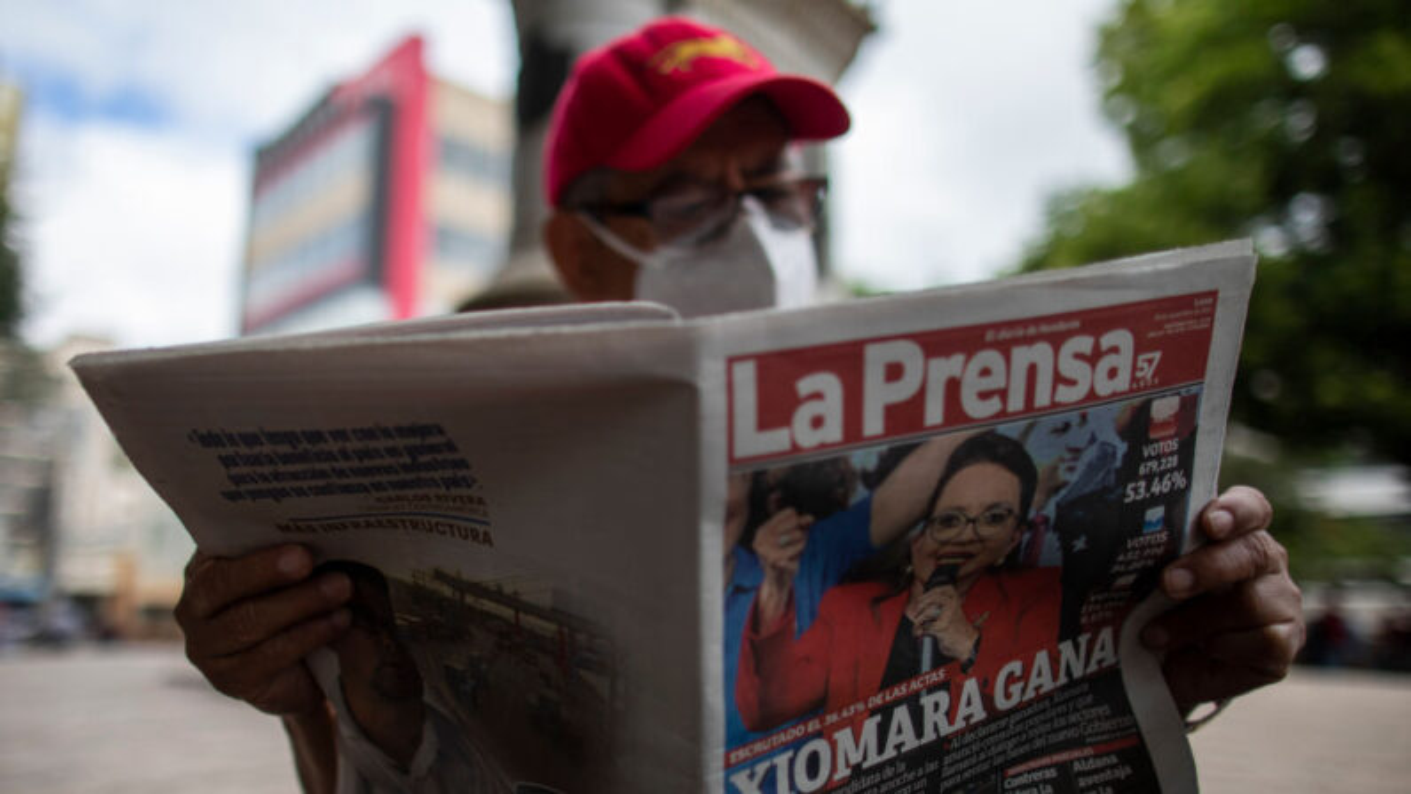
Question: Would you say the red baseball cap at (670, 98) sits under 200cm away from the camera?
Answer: Yes.

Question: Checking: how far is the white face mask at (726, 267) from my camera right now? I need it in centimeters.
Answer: 87.6cm.

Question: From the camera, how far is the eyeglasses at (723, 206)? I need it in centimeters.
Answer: 87.9cm.

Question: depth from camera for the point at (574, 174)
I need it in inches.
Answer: 36.5in.

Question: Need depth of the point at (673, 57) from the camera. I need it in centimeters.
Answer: 88.6cm.

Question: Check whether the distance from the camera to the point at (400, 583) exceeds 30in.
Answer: No.

